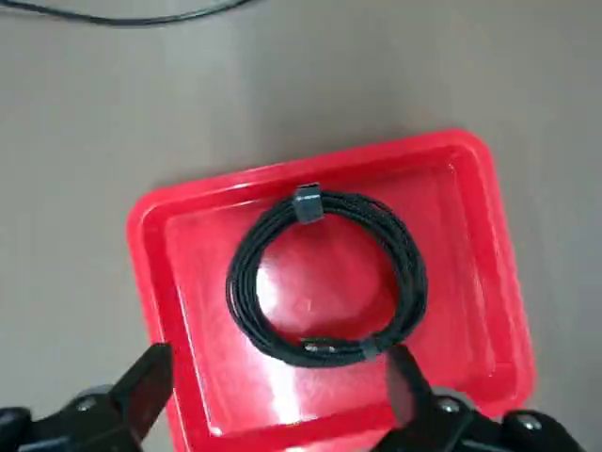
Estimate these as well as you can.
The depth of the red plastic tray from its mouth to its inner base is 0.031 m.
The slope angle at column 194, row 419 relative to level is 68°.
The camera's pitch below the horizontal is 89°.
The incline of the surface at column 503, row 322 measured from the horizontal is 68°.
